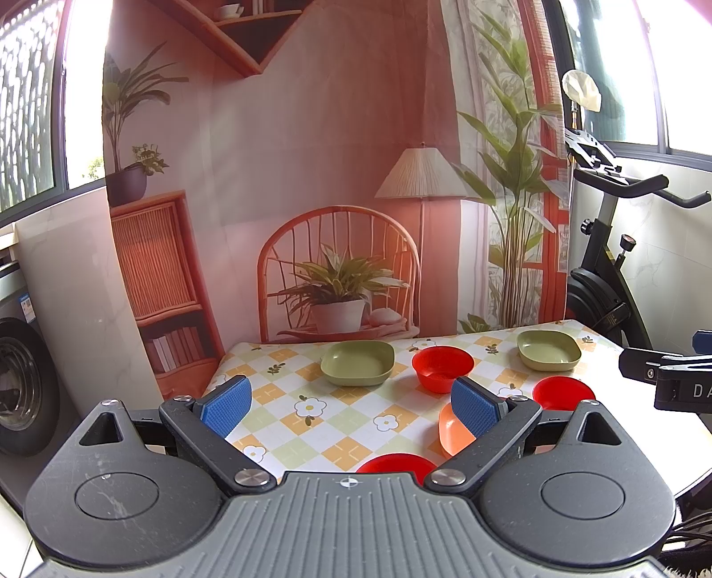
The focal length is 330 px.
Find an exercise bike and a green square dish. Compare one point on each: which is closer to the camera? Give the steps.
Exercise bike: pixel (599, 298), depth ≈ 86.9 cm
Green square dish: pixel (364, 364), depth ≈ 71.1 cm
Comparison: 71.1 < 86.9
Answer: green square dish
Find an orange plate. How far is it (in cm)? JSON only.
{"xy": [456, 436], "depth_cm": 47.9}
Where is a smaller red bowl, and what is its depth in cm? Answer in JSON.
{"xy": [438, 366], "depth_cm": 65.2}
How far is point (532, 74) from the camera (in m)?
0.695
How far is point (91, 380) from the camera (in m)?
1.110
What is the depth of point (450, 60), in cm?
66.1
